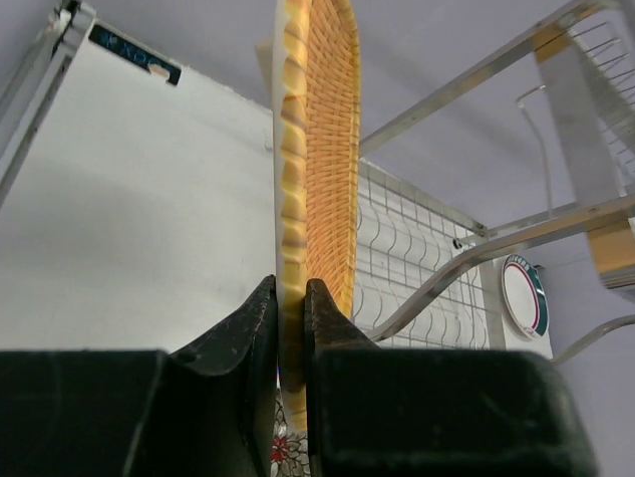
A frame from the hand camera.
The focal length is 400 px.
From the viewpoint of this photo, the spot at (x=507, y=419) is 0.03 m away.
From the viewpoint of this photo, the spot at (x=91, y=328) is 0.38 m away.
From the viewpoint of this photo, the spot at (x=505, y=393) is 0.03 m away.
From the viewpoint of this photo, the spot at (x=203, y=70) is 0.56 m away.
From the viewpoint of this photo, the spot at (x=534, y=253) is 1.03 m away.
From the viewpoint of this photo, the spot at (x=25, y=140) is 0.39 m away.
